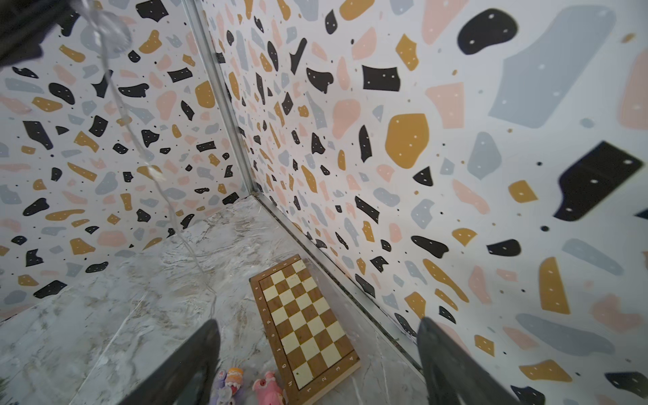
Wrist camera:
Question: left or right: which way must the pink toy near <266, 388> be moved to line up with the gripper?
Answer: right

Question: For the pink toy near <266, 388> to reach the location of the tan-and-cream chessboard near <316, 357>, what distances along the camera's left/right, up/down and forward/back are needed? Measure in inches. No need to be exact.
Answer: right: 3 / up: 1 / forward: 1

